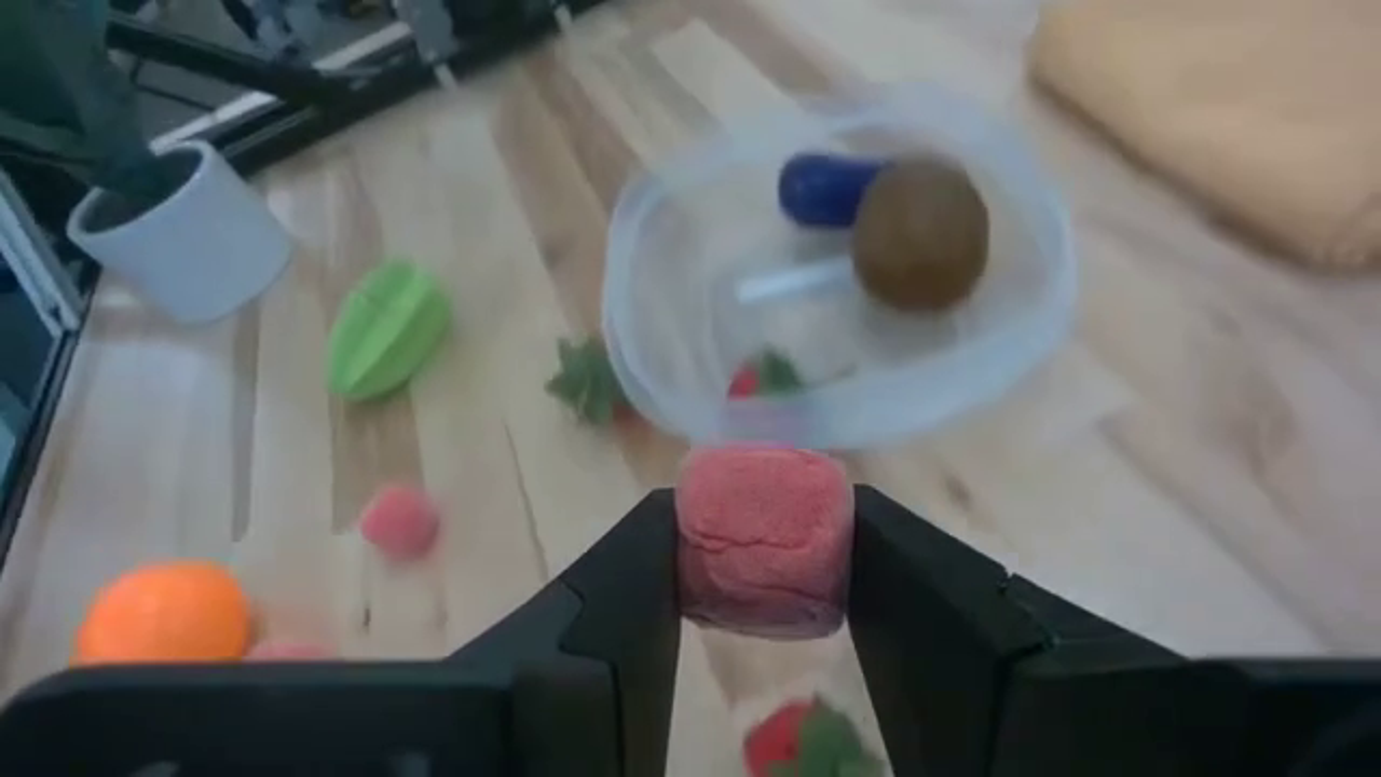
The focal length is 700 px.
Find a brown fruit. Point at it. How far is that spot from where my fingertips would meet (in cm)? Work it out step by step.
Where the fingertips would meet: at (762, 513), depth ≈ 10.9 cm
Brown fruit: at (922, 212), depth ≈ 25.8 cm
Forward = object depth - fingertip depth = 25.8 - 10.9 = 14.9 cm
Right of the fingertips ≈ 7.3 cm
Down from the fingertips ≈ -8.5 cm
Distance = √(forward² + right² + down²) = √(14.9² + 7.3² + (-8.5)²) = 18.6 cm
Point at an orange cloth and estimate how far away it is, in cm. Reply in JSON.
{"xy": [1224, 85], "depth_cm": 29.2}
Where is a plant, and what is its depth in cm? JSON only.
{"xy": [70, 117], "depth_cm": 36.3}
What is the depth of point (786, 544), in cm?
8.9
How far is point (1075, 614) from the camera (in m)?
0.066
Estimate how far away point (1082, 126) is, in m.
0.338
